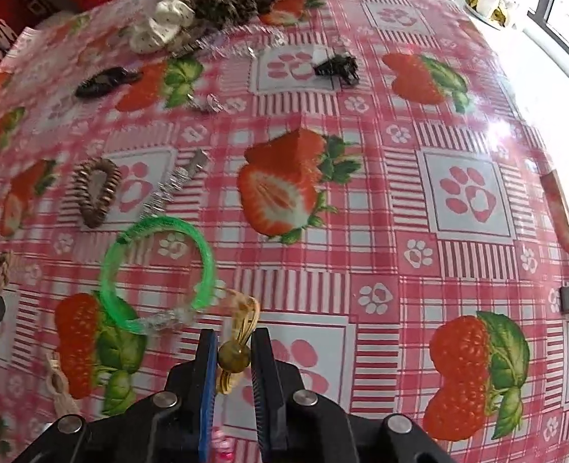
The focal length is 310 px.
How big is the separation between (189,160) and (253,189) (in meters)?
0.06

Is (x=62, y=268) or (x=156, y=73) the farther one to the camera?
(x=156, y=73)

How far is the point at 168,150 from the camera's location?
224mm

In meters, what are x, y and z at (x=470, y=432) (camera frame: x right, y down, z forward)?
(0.121, 0.114, 0.136)

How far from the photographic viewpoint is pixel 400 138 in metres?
0.22

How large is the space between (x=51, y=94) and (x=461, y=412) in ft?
1.68

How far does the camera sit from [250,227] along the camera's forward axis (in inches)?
7.63

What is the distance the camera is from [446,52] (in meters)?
0.26

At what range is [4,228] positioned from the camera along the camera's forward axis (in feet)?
0.69

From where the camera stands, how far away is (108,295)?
0.582ft

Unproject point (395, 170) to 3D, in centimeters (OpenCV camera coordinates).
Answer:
(7.8, -4.3, 20.5)

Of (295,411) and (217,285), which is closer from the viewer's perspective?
(295,411)

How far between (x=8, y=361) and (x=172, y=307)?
16.2 cm

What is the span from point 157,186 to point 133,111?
9.8 centimetres

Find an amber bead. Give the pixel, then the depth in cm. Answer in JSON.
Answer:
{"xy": [231, 355], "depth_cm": 11.6}

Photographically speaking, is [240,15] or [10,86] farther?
[10,86]

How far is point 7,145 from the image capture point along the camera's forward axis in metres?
0.26

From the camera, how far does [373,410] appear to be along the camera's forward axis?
0.485 ft
